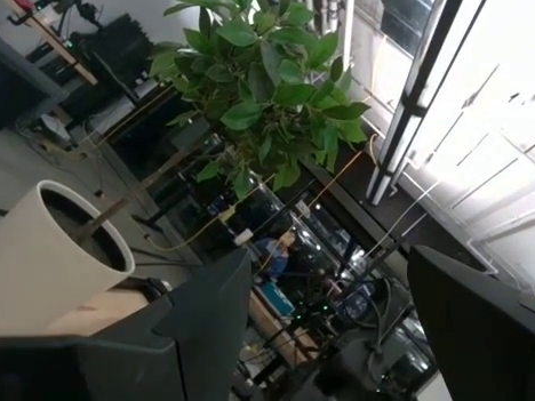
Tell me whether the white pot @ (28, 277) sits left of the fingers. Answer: yes
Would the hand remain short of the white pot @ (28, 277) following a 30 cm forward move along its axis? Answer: no
